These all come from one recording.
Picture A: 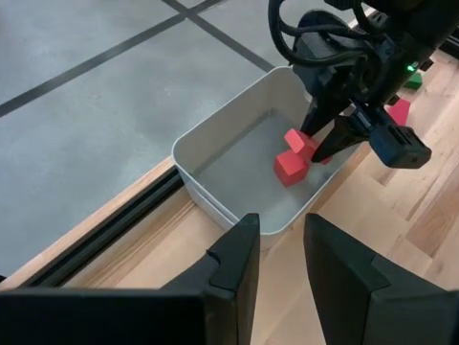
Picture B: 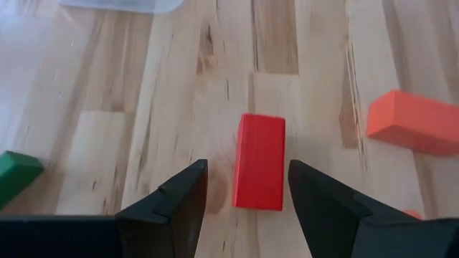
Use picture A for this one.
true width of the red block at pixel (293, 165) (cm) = 3.7
